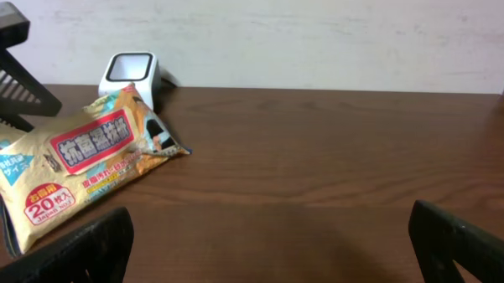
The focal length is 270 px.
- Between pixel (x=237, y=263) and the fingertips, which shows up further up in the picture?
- The fingertips.
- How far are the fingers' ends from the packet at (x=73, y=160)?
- About 0.293 m.
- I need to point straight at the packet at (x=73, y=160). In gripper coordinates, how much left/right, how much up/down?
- Left: 0.214 m and down: 0.082 m.
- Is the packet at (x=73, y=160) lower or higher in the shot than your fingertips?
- Higher.
